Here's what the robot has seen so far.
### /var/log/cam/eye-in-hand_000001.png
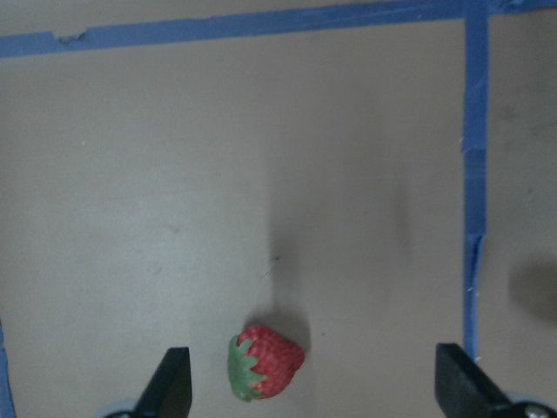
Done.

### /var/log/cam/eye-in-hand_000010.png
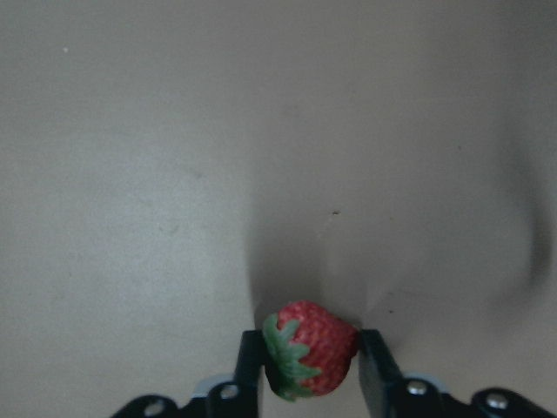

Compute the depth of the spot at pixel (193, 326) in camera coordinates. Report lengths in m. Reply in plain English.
It's 0.160 m away.
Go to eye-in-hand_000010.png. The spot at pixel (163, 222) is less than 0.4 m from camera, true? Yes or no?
Yes.
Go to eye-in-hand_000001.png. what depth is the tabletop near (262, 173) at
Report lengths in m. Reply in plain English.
Maybe 0.190 m.
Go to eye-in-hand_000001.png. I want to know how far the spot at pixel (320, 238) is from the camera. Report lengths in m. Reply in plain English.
The camera is 0.193 m from the spot at pixel (320, 238).
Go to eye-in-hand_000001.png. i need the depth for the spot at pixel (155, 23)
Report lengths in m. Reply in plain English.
0.183 m from the camera.
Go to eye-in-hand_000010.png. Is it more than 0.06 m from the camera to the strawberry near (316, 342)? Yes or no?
Yes.
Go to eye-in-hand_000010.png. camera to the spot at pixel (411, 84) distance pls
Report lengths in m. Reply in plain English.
About 0.135 m from the camera.
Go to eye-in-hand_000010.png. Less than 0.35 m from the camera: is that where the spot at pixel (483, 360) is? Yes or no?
Yes.
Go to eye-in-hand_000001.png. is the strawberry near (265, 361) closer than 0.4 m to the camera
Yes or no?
Yes.
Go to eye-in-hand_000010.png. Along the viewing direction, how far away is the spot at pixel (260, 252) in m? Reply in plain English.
Looks like 0.152 m.
